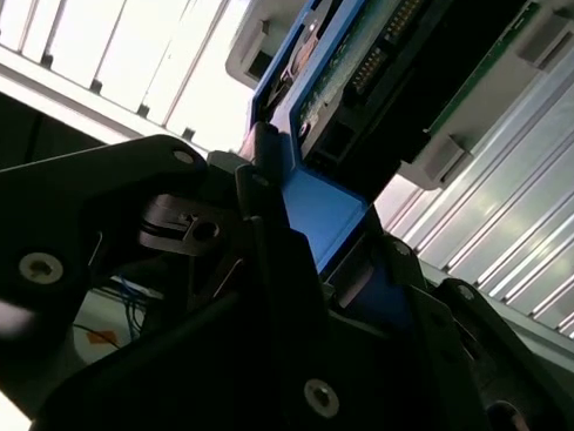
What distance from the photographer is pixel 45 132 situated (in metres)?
1.219

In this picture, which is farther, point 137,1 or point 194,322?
point 137,1

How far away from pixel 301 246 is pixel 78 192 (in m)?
0.044

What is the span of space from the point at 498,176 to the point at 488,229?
0.182 ft

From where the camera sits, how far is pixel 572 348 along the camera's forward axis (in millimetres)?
522

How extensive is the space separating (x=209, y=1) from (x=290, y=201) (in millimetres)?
254

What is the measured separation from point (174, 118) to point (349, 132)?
0.275 m

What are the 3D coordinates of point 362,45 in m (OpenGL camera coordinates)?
(0.021, 0.047, -0.128)

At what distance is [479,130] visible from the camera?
379mm

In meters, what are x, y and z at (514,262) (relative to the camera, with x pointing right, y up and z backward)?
(0.221, -0.045, -0.458)

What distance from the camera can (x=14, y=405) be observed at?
61 millimetres

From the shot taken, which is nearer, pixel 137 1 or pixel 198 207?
pixel 198 207

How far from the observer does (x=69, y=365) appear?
0.069 meters

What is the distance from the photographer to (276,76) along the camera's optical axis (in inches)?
9.27

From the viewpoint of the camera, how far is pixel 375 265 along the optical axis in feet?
0.399

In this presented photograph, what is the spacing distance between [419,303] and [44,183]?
0.078 m

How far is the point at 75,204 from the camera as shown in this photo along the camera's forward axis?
0.268 ft

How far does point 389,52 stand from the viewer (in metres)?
0.118

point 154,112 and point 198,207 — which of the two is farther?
point 154,112

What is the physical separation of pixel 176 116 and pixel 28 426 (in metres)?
0.335

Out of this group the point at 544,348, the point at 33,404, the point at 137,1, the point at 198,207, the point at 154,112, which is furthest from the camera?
the point at 544,348

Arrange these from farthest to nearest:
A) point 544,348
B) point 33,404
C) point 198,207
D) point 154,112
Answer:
point 544,348 > point 154,112 > point 198,207 > point 33,404

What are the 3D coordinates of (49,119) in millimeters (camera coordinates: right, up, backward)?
(-630, 256, -1201)
